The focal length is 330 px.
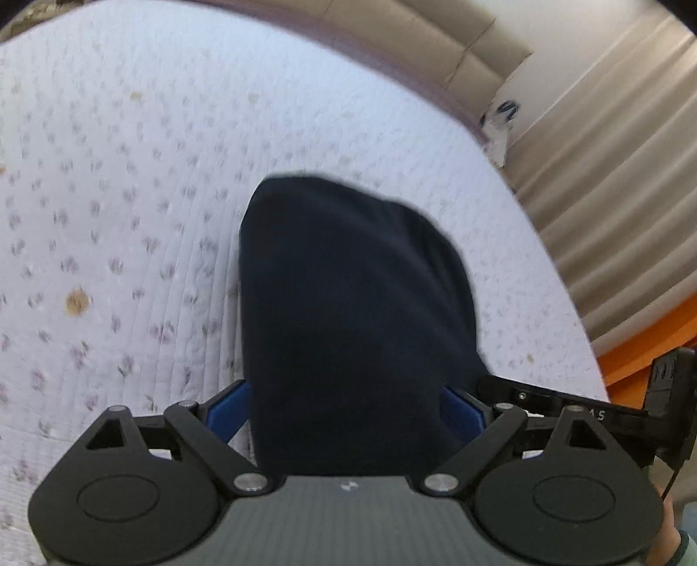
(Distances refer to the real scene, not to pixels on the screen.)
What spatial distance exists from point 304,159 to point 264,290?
271mm

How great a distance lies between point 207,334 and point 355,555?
188 millimetres

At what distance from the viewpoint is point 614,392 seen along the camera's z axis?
1032 mm

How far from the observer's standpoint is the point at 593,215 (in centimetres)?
120.1

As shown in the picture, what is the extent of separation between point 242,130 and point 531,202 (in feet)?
5.56

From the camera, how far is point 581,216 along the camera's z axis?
1.26 meters

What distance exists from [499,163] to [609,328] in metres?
1.14

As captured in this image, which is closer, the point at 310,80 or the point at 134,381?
the point at 134,381

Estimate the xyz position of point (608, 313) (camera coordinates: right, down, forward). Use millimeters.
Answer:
(1184, 22, 1122)

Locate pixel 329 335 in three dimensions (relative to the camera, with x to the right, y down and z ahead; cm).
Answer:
(-1.0, 1.5, 18.7)

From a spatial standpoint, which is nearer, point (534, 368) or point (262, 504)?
point (262, 504)

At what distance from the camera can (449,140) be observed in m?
0.98

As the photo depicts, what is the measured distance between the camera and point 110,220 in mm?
196

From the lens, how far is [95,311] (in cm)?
16.1

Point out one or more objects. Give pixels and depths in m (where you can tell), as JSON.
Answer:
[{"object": "dark navy garment", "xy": [349, 305]}, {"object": "bed", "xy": [109, 196], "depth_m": 0.204}]

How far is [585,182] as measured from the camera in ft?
4.05

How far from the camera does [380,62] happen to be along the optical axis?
104.4 centimetres

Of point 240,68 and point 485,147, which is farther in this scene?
point 485,147
